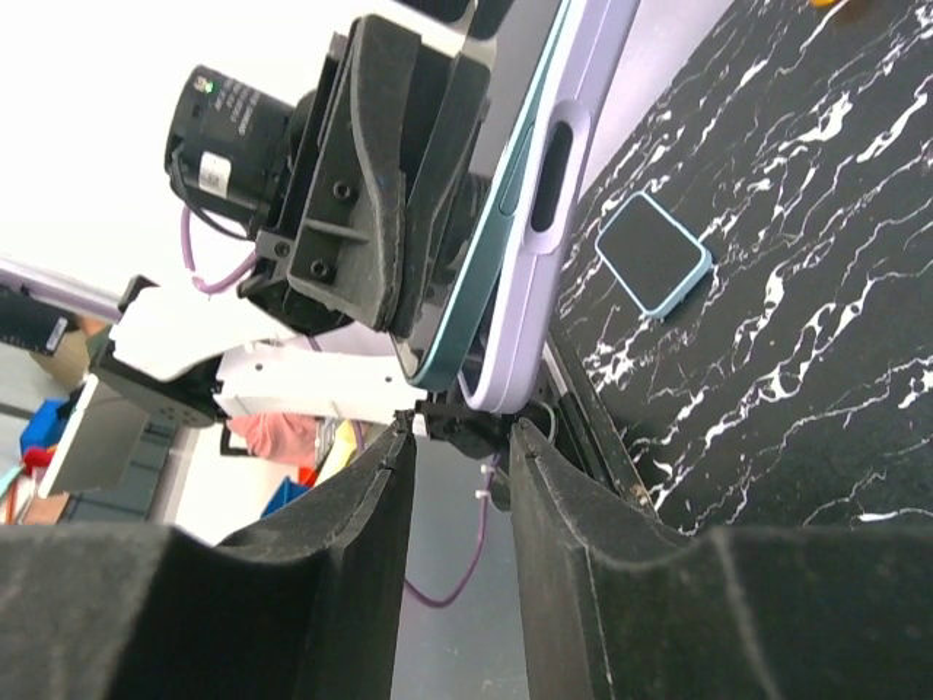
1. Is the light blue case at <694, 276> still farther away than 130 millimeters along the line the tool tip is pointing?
Yes
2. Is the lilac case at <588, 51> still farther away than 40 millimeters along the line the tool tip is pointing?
No
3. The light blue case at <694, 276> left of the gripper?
No
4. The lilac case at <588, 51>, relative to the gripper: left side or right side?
Right
